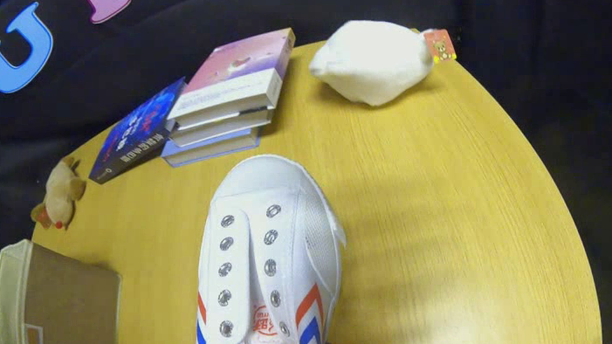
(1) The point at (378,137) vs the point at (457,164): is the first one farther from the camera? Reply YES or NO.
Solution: YES
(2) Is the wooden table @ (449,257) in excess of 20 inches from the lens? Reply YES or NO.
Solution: NO
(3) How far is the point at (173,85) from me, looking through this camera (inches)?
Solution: 21.2 inches
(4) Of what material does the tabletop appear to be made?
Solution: The tabletop appears to be made of wood or a wood-grain laminate.
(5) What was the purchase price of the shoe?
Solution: The purchase price of the shoe cannot be determined from the photo.
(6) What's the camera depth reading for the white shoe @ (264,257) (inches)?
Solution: 5.2 inches
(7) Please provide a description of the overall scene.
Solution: A white shoe without laces rests on a light wooden table with a rounded edge, with several books, a white plush-like object and a small brown plush toy farther back. A brown and beige box or bin stands at the lower left. The background is dark fabric, with a blue letter-like shape and part of a pink one at the upper left.
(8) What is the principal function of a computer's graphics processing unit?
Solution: A graphics processing unit principally performs the parallel calculations required to render images and video.
